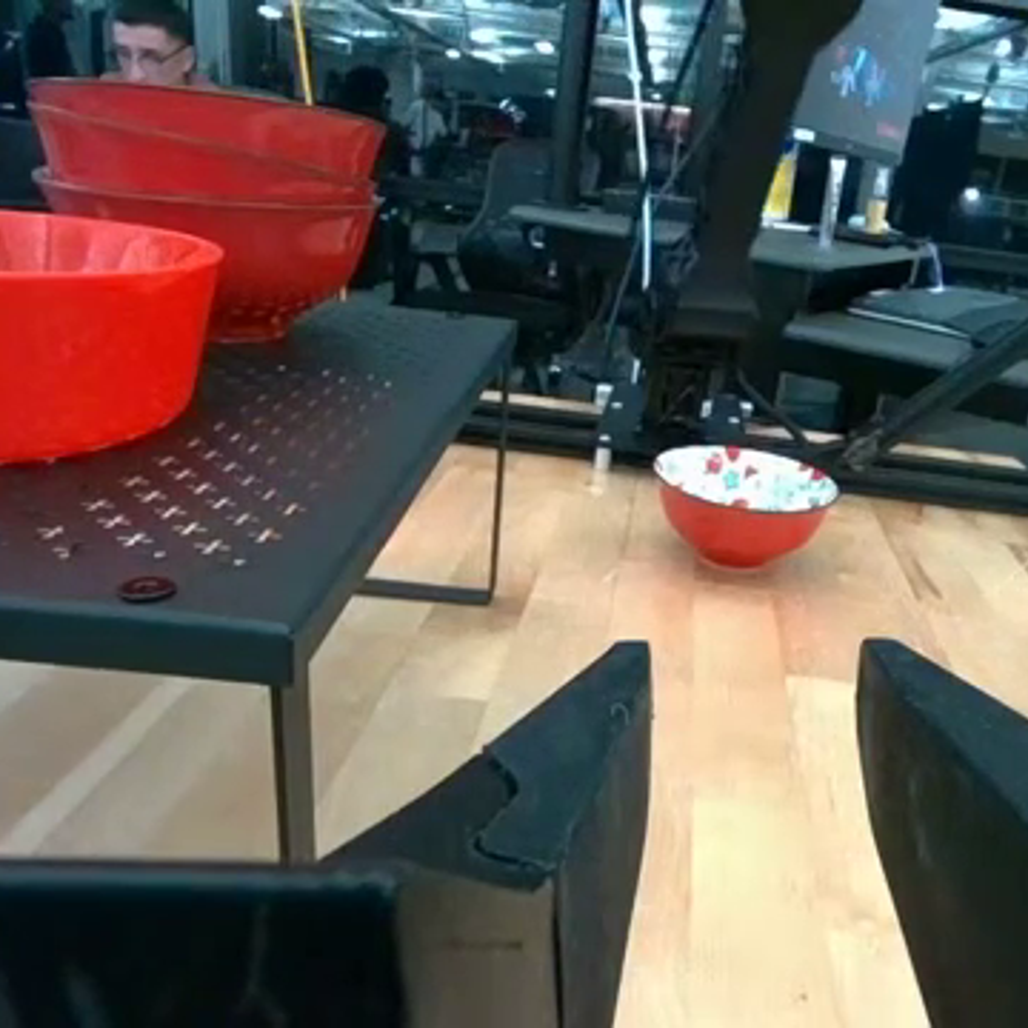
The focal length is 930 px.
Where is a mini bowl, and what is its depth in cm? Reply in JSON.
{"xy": [758, 512], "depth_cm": 54.8}
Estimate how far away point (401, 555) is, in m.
0.56
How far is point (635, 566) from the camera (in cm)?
57.8
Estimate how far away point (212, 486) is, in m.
0.22
